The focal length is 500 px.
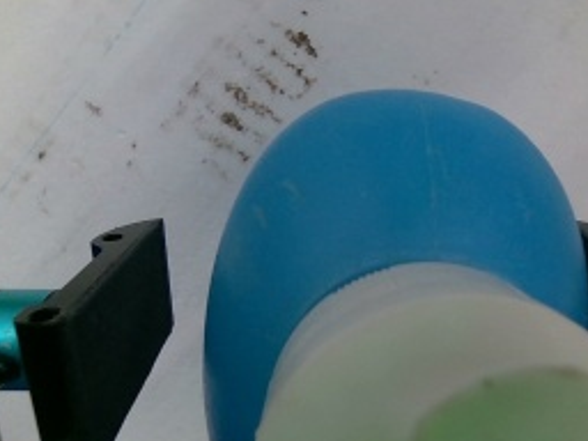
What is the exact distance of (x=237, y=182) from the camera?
0.223 m

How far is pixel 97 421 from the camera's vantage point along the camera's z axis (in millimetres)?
80

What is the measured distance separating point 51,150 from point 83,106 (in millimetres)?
24

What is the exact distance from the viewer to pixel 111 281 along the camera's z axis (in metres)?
0.089

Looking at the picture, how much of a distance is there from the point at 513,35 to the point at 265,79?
108mm

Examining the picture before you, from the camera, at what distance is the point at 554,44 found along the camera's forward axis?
0.212 meters

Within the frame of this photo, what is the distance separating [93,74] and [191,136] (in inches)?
1.94

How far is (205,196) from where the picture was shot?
22.4 cm

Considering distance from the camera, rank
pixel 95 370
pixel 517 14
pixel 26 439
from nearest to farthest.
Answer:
1. pixel 95 370
2. pixel 517 14
3. pixel 26 439

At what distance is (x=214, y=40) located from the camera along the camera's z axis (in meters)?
0.216

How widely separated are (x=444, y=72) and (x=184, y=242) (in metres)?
0.136

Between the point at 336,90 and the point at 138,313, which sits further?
the point at 336,90

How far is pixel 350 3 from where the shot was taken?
213 mm

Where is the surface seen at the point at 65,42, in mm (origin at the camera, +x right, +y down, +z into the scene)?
(-97, -76, 219)

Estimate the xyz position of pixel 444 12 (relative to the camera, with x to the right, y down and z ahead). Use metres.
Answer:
(0.064, -0.088, 0.212)

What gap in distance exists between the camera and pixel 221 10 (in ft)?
0.705

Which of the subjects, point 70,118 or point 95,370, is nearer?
point 95,370
